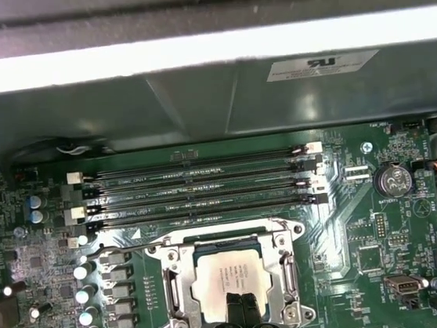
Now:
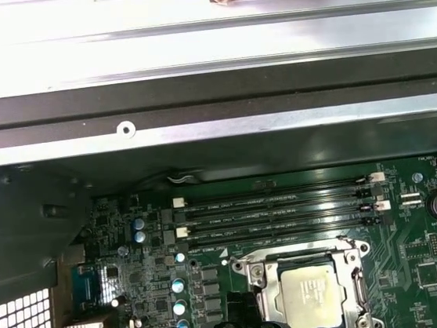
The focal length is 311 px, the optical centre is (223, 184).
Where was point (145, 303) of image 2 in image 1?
[48, 289]
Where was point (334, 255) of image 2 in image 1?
[260, 238]
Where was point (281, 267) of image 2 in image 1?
[199, 251]
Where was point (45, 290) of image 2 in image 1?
out of view
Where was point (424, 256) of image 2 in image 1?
[366, 239]
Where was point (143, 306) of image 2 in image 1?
[46, 292]
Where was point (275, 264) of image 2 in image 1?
[191, 248]
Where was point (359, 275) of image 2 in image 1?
[289, 260]
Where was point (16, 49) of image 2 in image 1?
out of view
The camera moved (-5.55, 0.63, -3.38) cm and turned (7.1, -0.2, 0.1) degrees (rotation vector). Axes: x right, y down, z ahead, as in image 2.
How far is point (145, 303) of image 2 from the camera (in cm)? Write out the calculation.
In image 1: (48, 289)
Lens distortion: small
With the camera's turn undone = (48, 289) rotated by (-7.1, 0.2, -0.1) degrees = (41, 334)
Shift in x = 41 - 145 = -104 px
Pixels from centre = 41 - 223 = -182 px
Depth = (focal length * move right - pixels from centre * move ahead) / shift = (311 * (-5.55) - (-182) * (-3.38)) / (-104) = (-1726.05 - 615.16) / (-104) = -2341.21 / (-104) = 22.5 cm
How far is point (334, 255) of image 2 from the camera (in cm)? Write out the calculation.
In image 1: (260, 238)
Lens distortion: small
With the camera's turn undone = (260, 238) rotated by (-7.1, 0.2, -0.1) degrees = (262, 279)
Shift in x = 262 - 334 = -72 px
Pixels from centre = 262 - 223 = 39 px
Depth = (focal length * move right - pixels from centre * move ahead) / shift = (311 * (-5.55) - 39 * (-3.38)) / (-72) = (-1726.05 - (-131.82)) / (-72) = -1594.23 / (-72) = 22.1 cm
